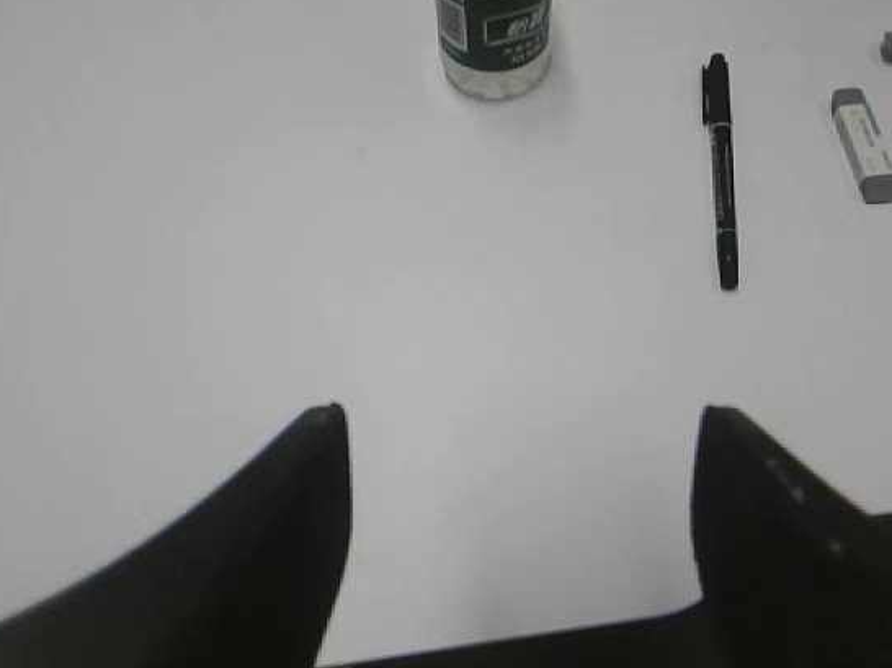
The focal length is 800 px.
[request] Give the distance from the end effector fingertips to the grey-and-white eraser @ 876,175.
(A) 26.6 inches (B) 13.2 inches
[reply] B
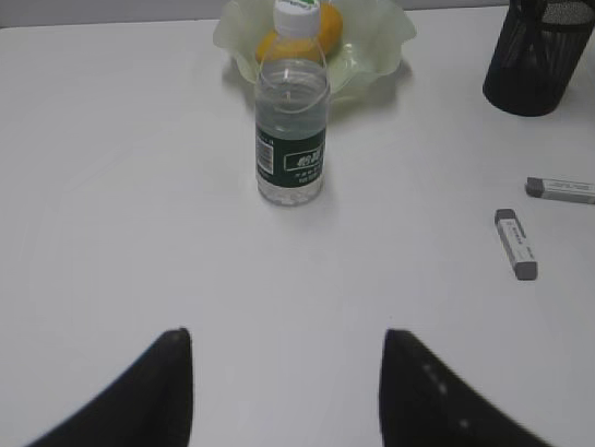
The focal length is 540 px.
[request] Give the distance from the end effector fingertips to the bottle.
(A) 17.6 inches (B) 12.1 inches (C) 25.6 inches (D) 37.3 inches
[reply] B
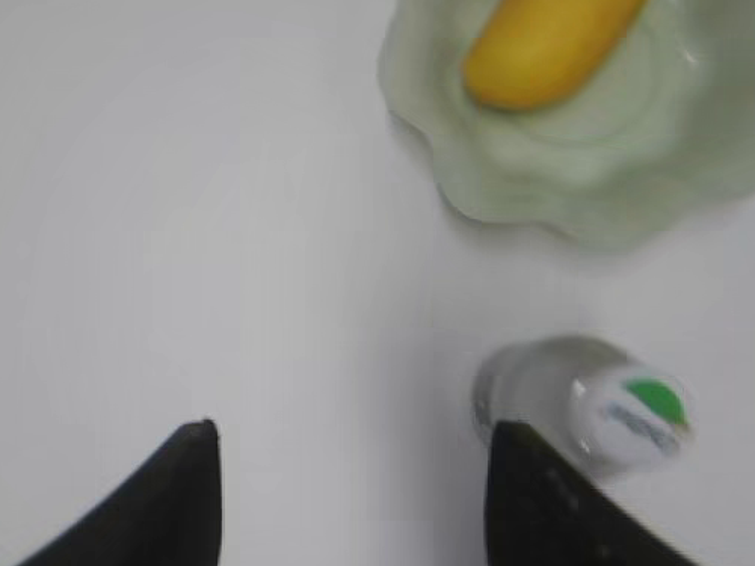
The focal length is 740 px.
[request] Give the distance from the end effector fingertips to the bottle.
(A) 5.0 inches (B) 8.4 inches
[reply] A
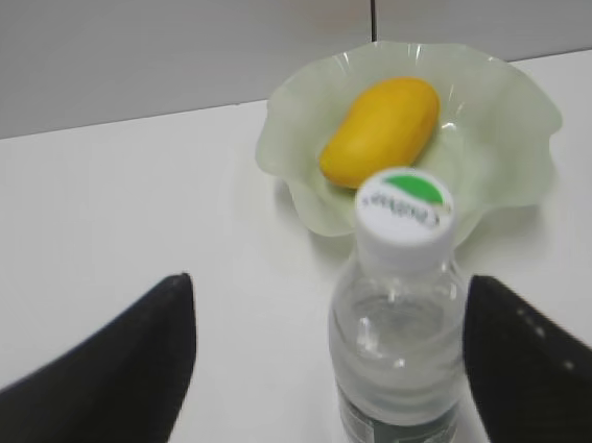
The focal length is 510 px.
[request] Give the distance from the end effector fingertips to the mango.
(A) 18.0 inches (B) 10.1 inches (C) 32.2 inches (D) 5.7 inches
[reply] B
